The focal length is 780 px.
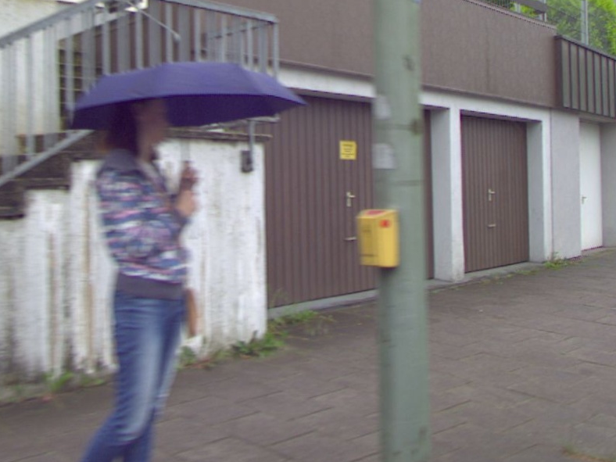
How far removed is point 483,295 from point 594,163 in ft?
25.4

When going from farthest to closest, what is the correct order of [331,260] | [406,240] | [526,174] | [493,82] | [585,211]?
[585,211], [526,174], [493,82], [406,240], [331,260]

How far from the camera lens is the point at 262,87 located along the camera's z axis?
2607 mm

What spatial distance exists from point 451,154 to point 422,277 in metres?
1.57

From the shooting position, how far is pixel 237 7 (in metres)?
5.65

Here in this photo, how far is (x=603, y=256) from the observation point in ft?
44.8

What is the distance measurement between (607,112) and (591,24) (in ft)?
5.69

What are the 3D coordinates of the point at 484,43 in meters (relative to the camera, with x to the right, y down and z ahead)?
(2.34, -2.44, 10.67)

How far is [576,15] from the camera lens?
15.9m

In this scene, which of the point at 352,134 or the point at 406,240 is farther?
the point at 406,240

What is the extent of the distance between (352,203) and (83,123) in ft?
20.0

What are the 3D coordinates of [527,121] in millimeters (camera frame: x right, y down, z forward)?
(3368, -1667, 12607)

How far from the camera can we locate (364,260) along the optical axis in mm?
9100

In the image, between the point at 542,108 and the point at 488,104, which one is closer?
the point at 488,104

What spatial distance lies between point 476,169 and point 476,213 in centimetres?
59

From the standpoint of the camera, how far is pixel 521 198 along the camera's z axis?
12468 millimetres

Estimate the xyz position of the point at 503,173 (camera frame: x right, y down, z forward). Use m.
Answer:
(2.86, -0.85, 12.03)

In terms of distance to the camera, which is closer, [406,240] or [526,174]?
[406,240]

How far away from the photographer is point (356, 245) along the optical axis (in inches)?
354

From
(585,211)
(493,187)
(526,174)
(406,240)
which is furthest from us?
(585,211)

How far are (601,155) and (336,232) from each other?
29.9 ft

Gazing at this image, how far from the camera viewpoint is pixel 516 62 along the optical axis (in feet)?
37.5

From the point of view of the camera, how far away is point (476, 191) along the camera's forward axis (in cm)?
1125
